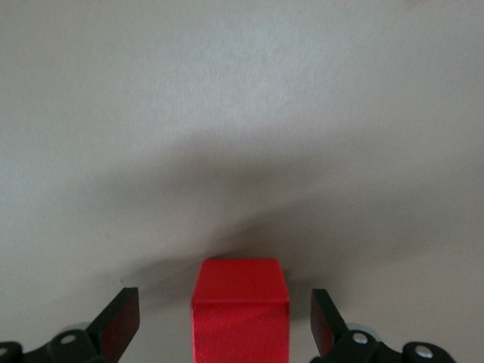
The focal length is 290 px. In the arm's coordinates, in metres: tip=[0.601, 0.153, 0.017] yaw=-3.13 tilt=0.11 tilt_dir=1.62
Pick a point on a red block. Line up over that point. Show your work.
Red block: at (240, 310)
Spot straight below the gripper: (225, 295)
Error right in the picture ~ 0.008 m
Error up in the picture ~ 0.008 m (measured in the arm's xy plane; from this camera angle, the point appears below the landing spot)
Picture right, in the arm's axes = (cos(yaw), sin(yaw)) = (cos(-3.13), sin(-3.13)) = (-1.000, -0.012)
Picture up, in the arm's axes = (-sin(yaw), cos(yaw)) = (0.012, -1.000)
Move = error right * picture right + error up * picture up = 0.008 * (-1.000, -0.012) + 0.008 * (0.012, -1.000) = (-0.008, -0.008) m
Target = tip + move = (0.601, 0.153) + (-0.008, -0.008) = (0.593, 0.145) m
Length of the move = sqrt((-0.008)**2 + (-0.008)**2) = 0.011 m
Lined up already (within 0.02 m)? 0.011 < 0.02, so yes
